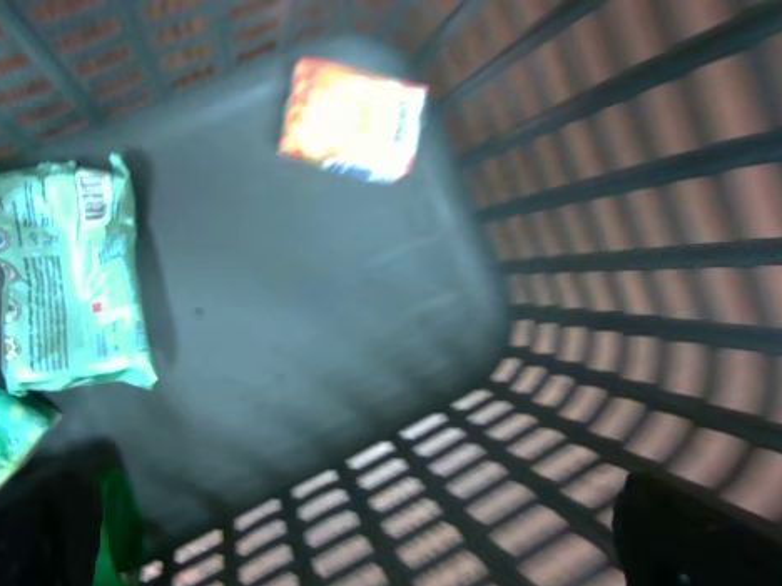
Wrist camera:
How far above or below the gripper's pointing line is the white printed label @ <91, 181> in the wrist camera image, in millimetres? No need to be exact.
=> up: 7 millimetres
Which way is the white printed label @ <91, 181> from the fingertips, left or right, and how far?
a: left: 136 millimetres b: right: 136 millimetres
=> a
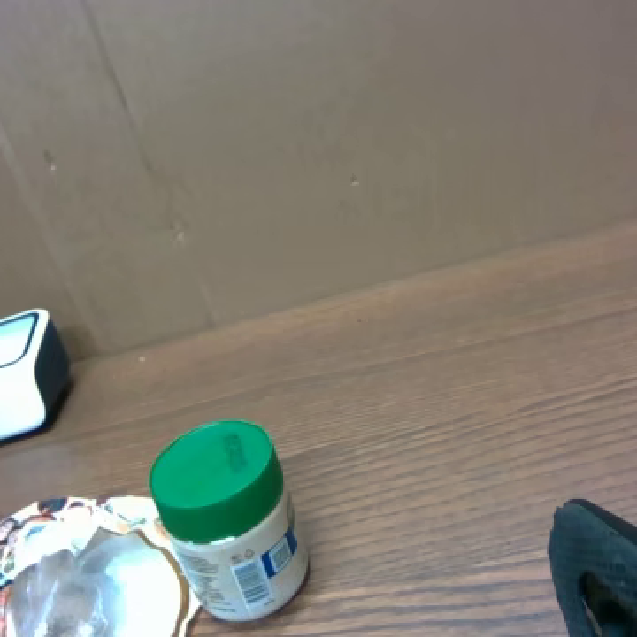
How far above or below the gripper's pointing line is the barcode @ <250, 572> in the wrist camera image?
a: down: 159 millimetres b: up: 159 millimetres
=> a
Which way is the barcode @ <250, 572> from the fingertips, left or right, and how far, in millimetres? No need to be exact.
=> left: 14 millimetres
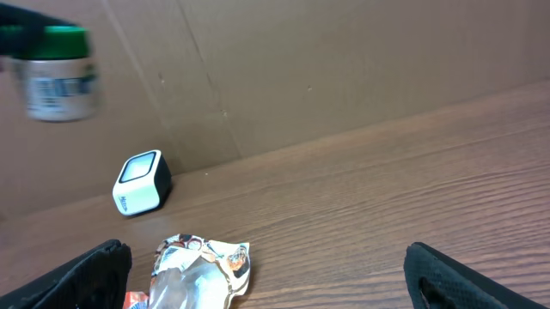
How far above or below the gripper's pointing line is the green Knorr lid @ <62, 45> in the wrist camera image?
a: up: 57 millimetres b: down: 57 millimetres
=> a
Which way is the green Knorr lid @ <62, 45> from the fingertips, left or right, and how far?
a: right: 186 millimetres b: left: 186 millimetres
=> b
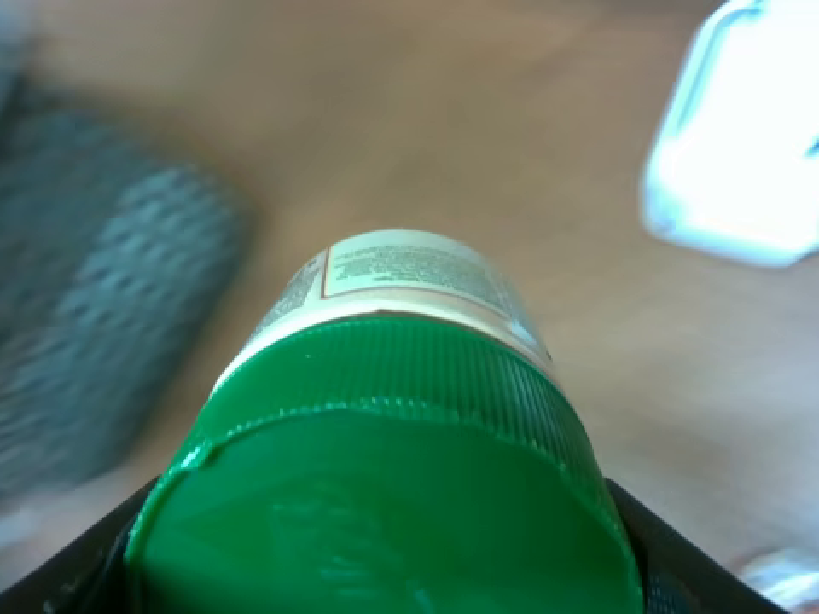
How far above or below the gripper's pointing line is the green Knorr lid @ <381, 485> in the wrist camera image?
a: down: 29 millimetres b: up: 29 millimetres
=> b
